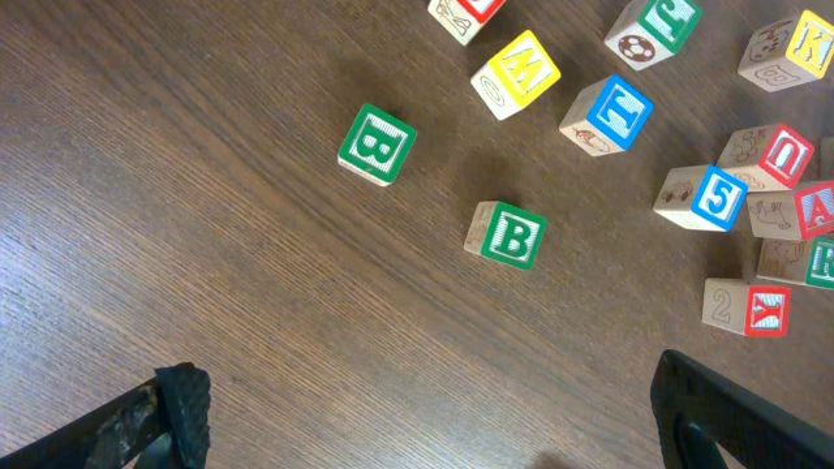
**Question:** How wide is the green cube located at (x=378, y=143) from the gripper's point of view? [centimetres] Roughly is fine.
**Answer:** 3

